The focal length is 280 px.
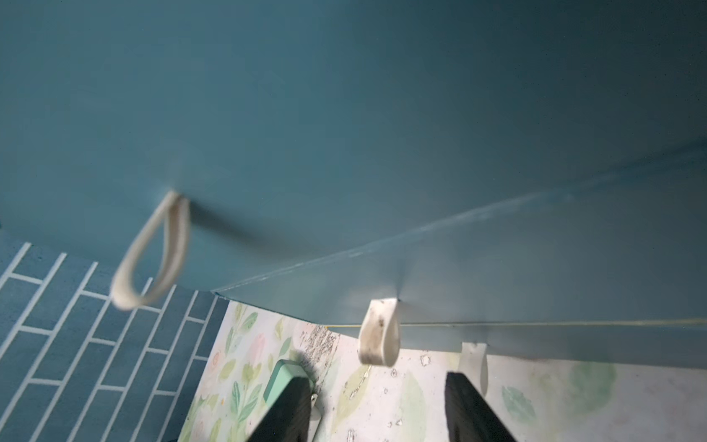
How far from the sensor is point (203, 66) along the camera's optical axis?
0.125ft

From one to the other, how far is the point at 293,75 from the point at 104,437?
72.4 cm

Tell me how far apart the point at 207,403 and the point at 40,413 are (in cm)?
25.8

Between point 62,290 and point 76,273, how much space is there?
0.098ft

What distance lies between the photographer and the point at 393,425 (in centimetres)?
20.9

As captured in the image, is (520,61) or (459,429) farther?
(459,429)

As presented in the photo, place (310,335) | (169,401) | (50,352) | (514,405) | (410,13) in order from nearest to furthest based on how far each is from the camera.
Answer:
(410,13), (514,405), (310,335), (50,352), (169,401)

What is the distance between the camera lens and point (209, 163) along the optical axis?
50 mm

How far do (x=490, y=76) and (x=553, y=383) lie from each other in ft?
0.58

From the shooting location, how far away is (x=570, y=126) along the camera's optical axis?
0.04m

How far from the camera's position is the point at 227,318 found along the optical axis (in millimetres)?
548

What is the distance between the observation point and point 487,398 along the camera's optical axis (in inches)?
6.61

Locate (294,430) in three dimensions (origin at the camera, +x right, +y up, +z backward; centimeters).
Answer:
(-1.5, -4.9, -7.2)

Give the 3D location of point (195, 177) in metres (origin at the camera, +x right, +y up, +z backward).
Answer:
(-0.029, 0.007, -0.053)

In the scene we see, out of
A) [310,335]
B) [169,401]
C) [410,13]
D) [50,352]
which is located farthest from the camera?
[169,401]

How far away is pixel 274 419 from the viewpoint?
0.07m

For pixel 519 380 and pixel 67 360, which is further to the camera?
pixel 67 360

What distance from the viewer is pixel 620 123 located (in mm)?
34

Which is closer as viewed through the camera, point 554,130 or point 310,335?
point 554,130

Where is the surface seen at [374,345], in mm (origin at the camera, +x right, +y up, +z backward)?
(8, -41, -100)

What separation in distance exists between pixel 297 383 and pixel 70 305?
24.95 inches

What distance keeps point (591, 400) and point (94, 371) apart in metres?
0.69

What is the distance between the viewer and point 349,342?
27.7 cm
